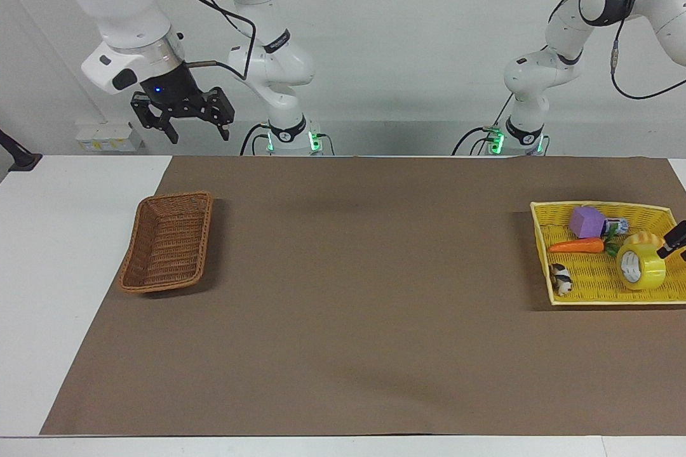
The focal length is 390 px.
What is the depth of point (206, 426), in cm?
78.6
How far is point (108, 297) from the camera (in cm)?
94.5
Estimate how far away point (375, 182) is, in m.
1.184
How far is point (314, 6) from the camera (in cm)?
147.0
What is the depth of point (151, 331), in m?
0.899
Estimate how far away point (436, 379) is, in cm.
84.2
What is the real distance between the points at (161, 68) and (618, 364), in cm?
102.9
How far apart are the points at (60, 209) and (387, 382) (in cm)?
104.5
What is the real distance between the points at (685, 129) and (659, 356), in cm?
161.0
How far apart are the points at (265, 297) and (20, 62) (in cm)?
166.0
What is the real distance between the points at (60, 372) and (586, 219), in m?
1.266
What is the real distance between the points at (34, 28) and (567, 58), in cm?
193.0
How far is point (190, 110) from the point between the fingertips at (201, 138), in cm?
8.6
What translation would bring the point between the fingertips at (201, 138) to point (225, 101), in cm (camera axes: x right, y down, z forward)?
7.1, -4.7, -5.9
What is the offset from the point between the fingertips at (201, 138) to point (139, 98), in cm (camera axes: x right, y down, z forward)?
-5.2, -4.3, -9.2
